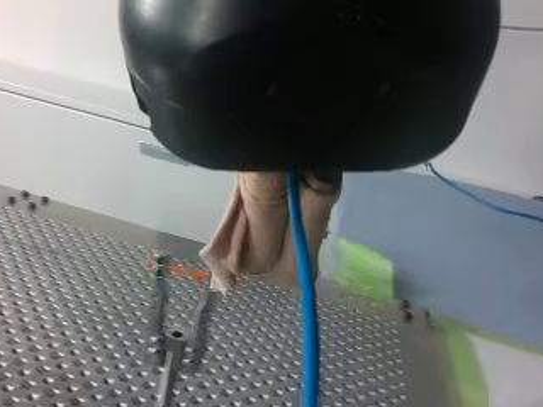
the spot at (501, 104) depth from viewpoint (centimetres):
119
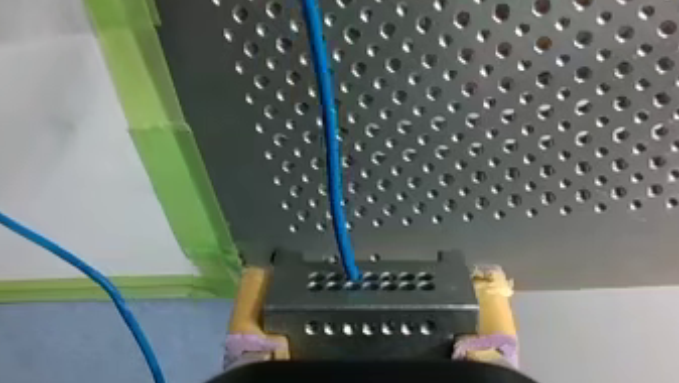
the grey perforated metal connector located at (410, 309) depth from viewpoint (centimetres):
11
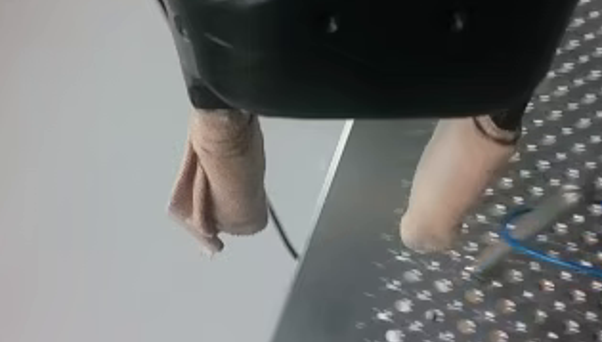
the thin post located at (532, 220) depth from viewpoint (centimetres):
27
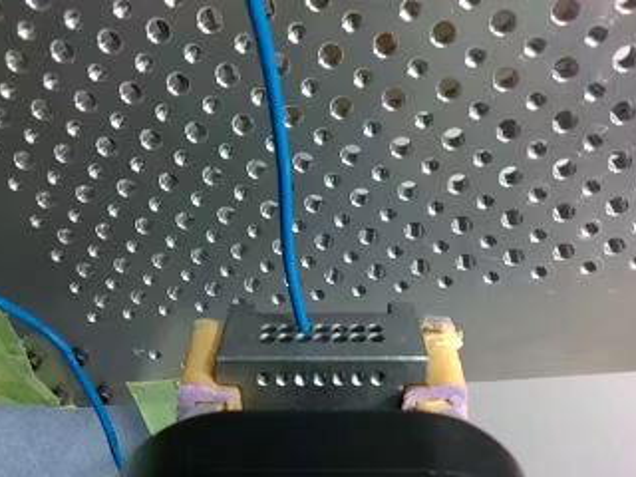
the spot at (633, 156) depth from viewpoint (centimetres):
23
